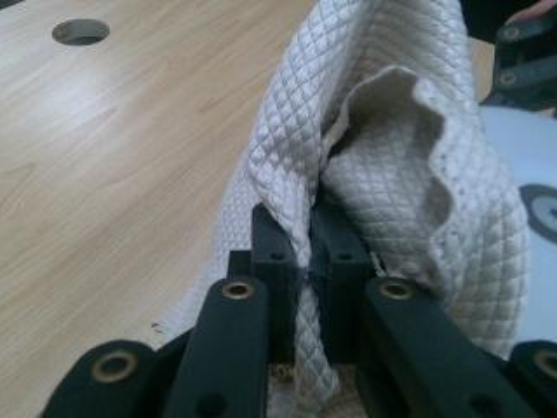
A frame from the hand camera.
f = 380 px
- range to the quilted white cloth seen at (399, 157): 8.8 cm
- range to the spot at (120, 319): 18.0 cm
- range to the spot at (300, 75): 8.8 cm
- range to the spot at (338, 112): 9.8 cm
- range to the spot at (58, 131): 25.2 cm
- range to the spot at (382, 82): 8.7 cm
